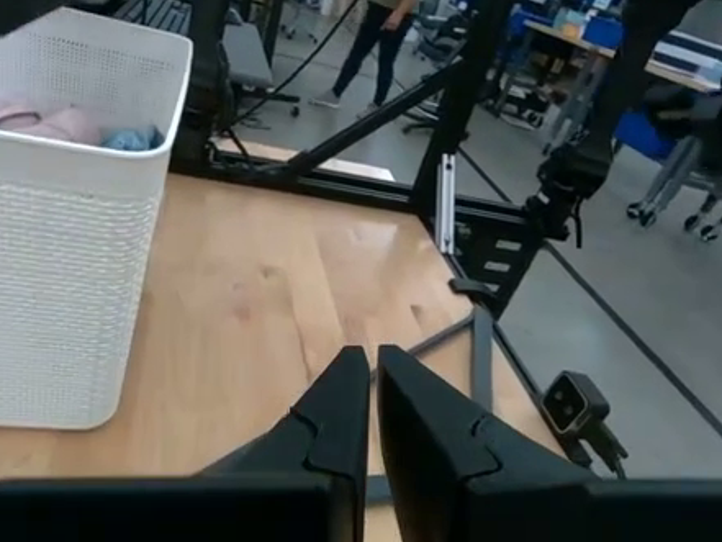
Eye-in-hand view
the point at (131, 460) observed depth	0.35 m.
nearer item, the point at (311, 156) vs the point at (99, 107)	The point at (99, 107).
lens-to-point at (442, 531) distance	0.07 m.
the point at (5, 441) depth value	0.33 m.
